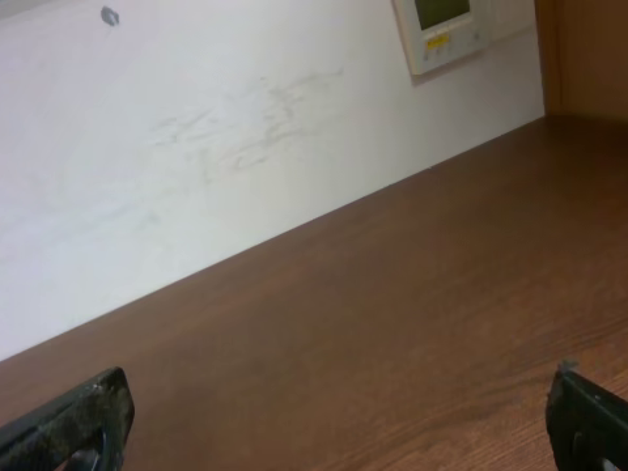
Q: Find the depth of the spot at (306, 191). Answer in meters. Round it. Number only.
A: 0.63
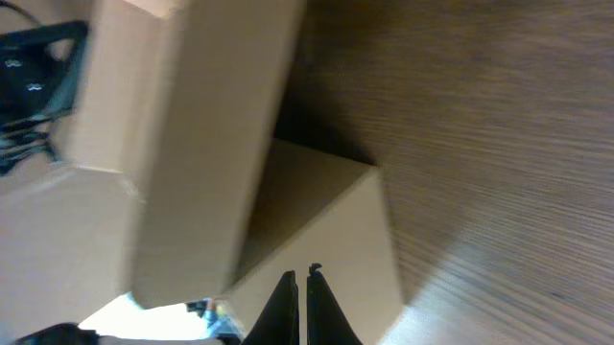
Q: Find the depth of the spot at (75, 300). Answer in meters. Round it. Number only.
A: 0.87
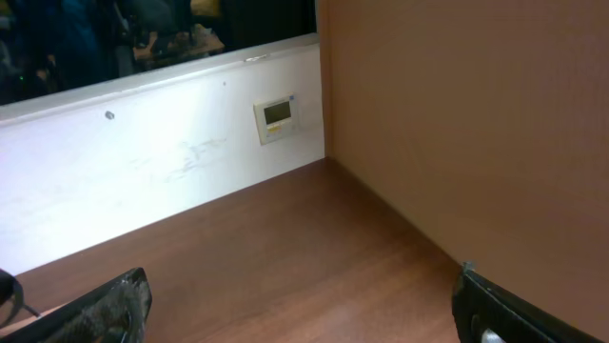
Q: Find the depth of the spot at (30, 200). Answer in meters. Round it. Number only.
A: 0.71
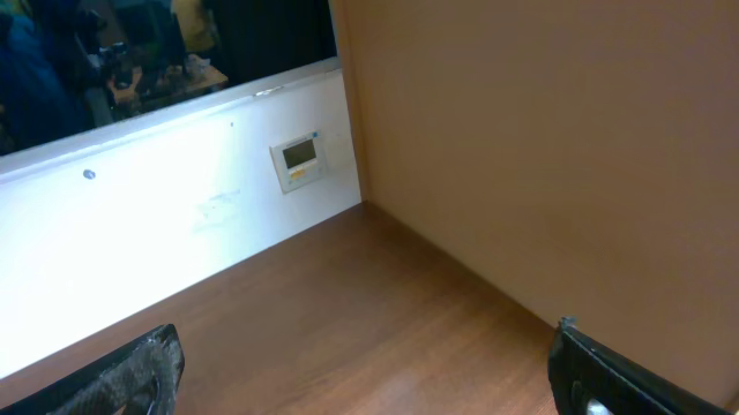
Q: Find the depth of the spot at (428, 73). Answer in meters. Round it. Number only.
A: 0.68
